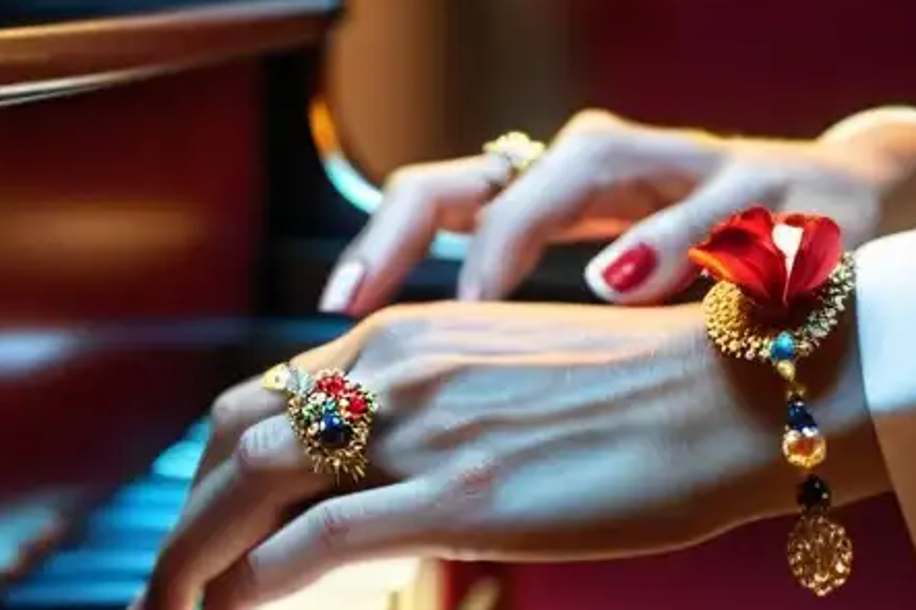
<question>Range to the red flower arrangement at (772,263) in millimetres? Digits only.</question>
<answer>826</answer>
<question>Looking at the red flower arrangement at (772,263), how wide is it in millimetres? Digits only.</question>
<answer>36</answer>
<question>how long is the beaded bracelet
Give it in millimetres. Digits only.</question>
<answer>95</answer>
